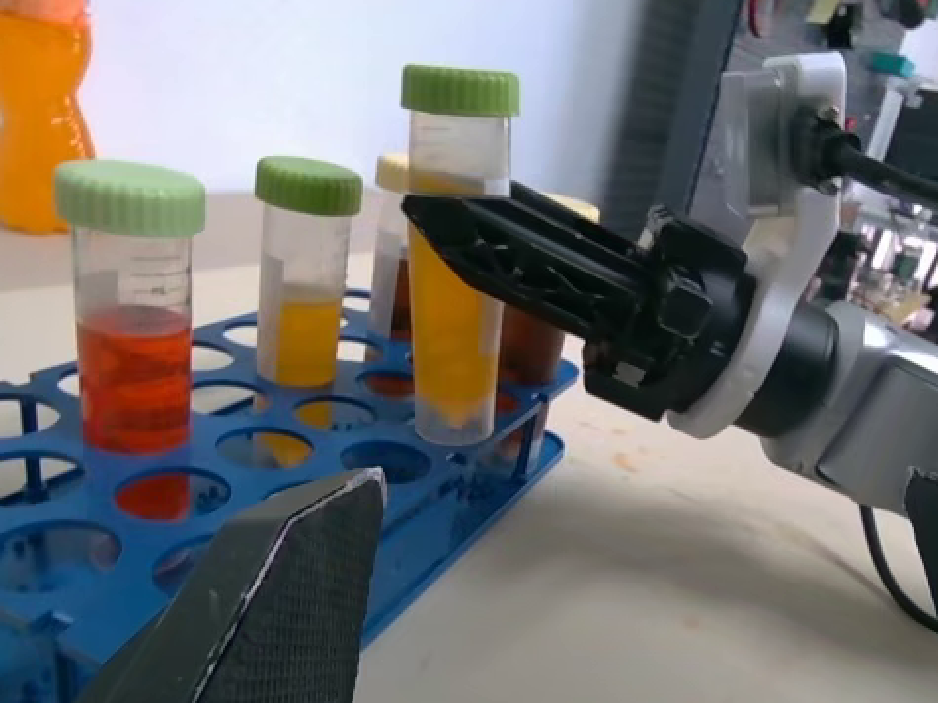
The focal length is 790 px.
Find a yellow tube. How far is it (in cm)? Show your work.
Pixel: (311, 247)
Opposite edges: (309, 160), (309, 388)
Span in the image = 388 - 160 = 228 px
Real span ≈ 7.8 cm
Distance from the camera = focal length * real span / span in the image = 790 * 7.8 / 228 = 27.0 cm
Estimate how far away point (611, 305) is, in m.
0.221
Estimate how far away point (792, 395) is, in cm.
25.2
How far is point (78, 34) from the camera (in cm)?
49.0
